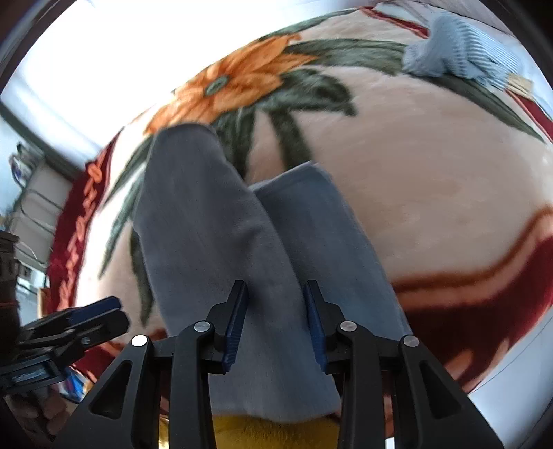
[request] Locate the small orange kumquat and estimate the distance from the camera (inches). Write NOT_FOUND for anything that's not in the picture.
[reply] NOT_FOUND
[request] Can you tell how far the pants at x=214, y=221 is from the camera? Answer in a sentence. Write NOT_FOUND for anything that's not in the picture.
[reply] The z-distance from the camera to the pants at x=214, y=221 is 5.0 inches.
